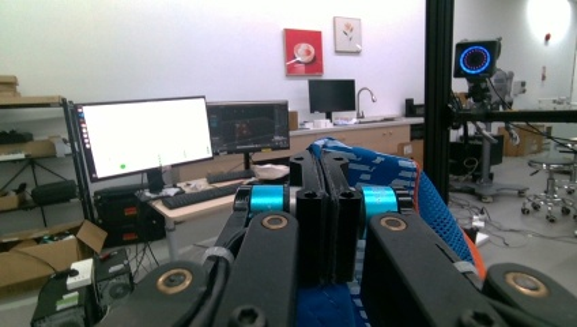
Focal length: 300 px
Which is farther from the spot the photo was taken from, the spot at pixel [395, 60] or the spot at pixel [245, 96]? the spot at pixel [395, 60]
What is the distance between the spot at pixel [395, 60] and the spot at pixel [180, 15], measured point to point? roughly 2.62 m
Could you estimate how far the spot at pixel [174, 72] is from the camera? roughly 2.66 m
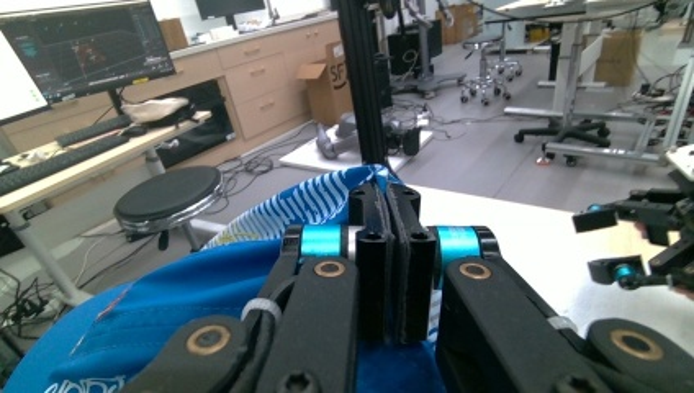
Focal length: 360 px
Which is farther from the spot the photo was taken from, the spot at pixel [586, 159] or the spot at pixel [624, 215]? the spot at pixel [586, 159]
What is the distance between the spot at pixel [606, 79] and the spot at pixel [586, 159], measured point to point? roughly 1.37 m
Could you estimate how far the spot at pixel [81, 49] is from the camera? roughly 1.41 m
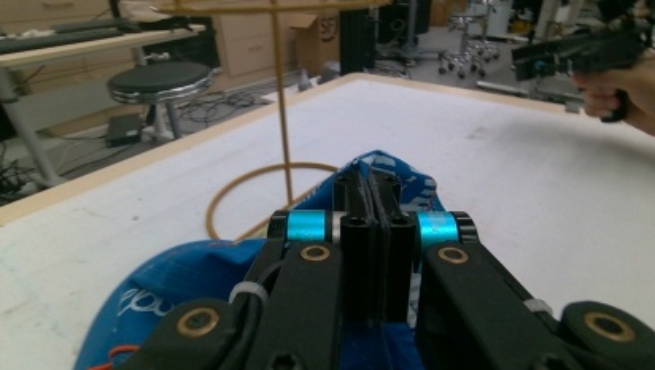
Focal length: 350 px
Which is farther from the spot the photo was taken from, the spot at pixel [161, 89] or the spot at pixel [220, 124]? the spot at pixel [161, 89]
What is the distance between the spot at pixel [345, 156] and the spot at pixel [600, 96], measured point to point? roughly 0.31 m
Could you estimate how far the spot at pixel [145, 142] is from the camera? roughly 2.04 m
